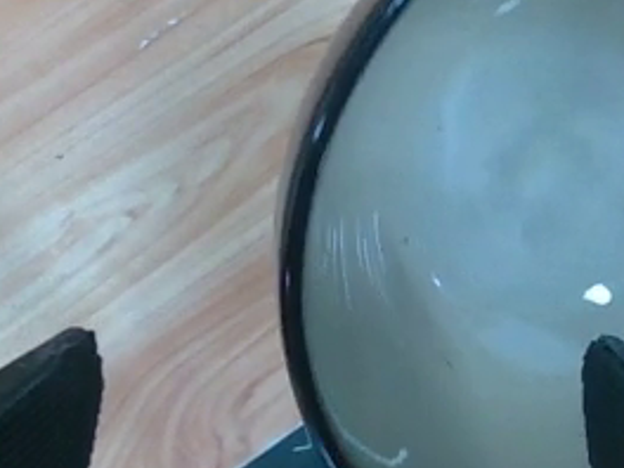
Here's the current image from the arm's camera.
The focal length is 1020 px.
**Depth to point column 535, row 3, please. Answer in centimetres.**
16.4 cm

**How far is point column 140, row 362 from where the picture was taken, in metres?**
0.302 m

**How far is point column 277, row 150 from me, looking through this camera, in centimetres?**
29.5 cm

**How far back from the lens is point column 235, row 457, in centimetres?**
30.7 cm

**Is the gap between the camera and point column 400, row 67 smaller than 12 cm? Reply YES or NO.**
NO

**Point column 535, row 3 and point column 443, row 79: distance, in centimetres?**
1.9 cm

